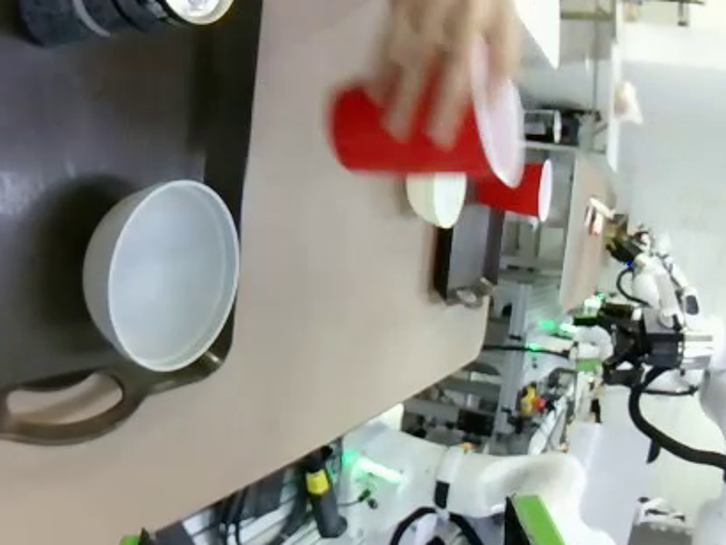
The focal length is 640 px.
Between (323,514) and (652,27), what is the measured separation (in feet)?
13.50

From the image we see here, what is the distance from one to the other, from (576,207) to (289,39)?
1.99 metres

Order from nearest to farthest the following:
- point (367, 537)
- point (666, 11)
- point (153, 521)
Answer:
point (153, 521)
point (367, 537)
point (666, 11)

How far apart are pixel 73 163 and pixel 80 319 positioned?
0.09 m

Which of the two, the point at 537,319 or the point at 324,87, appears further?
the point at 537,319

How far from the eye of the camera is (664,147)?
15.607 ft

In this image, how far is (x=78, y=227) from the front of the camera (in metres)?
0.35

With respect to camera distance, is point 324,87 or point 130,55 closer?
point 130,55

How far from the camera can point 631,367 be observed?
0.95m

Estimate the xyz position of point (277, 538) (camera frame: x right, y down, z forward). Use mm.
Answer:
(-125, 402, 907)

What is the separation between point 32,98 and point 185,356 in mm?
181

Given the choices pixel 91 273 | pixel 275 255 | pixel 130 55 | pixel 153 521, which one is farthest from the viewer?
pixel 275 255

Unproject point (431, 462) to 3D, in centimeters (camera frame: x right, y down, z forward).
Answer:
(12.1, 32.8, 107.6)

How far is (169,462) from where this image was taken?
457 mm

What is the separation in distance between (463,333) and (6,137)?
0.93m

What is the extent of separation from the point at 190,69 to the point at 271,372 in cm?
27.9

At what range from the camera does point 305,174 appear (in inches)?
22.78

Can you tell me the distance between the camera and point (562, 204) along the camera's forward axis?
2.61 metres

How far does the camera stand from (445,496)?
1.05 meters

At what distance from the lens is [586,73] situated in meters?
4.09

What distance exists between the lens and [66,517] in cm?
36.5

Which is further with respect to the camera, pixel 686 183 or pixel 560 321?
pixel 686 183

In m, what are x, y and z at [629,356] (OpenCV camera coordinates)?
(0.408, 0.126, 0.919)
